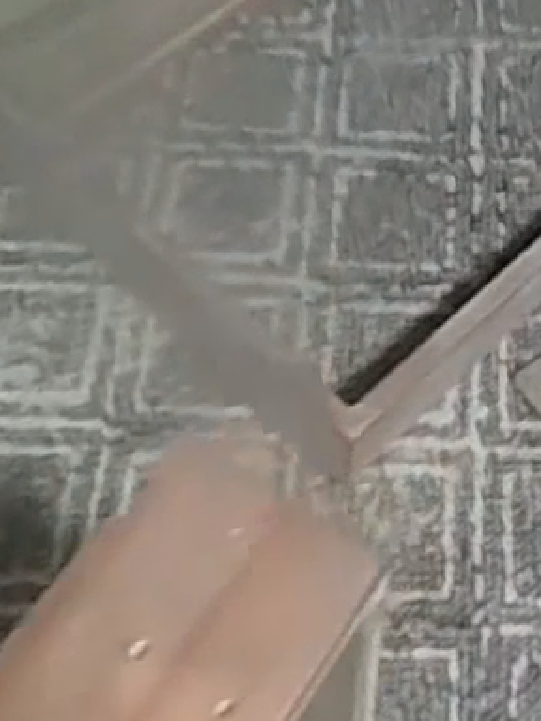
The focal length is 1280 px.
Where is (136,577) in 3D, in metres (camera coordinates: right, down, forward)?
(-0.038, 0.062, 0.391)

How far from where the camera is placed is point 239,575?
1.283 ft

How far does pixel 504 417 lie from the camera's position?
2.631ft

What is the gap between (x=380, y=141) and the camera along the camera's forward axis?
89.9cm

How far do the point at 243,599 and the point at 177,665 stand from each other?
26 millimetres

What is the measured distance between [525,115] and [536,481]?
0.939 feet

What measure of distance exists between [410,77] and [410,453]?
305 mm

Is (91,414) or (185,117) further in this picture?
(185,117)

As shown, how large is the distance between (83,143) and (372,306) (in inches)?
8.74

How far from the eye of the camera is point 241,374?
797 millimetres

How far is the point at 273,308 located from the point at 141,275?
0.286 feet

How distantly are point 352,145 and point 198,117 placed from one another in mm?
111

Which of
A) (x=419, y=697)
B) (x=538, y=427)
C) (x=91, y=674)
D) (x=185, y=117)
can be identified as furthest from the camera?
(x=185, y=117)

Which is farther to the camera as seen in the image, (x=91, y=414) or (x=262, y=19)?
(x=262, y=19)

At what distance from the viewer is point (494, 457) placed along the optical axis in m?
0.788

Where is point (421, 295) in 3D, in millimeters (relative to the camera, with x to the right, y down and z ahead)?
(100, -43, 842)

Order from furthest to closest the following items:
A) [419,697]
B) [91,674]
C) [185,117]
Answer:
[185,117]
[419,697]
[91,674]

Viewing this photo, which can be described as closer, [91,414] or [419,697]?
[419,697]

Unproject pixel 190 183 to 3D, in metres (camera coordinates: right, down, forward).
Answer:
(-0.055, -0.121, 0.875)

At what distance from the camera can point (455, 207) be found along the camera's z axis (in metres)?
0.875

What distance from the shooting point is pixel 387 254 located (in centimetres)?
85.7

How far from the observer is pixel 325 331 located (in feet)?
2.707

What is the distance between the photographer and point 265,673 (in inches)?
14.89
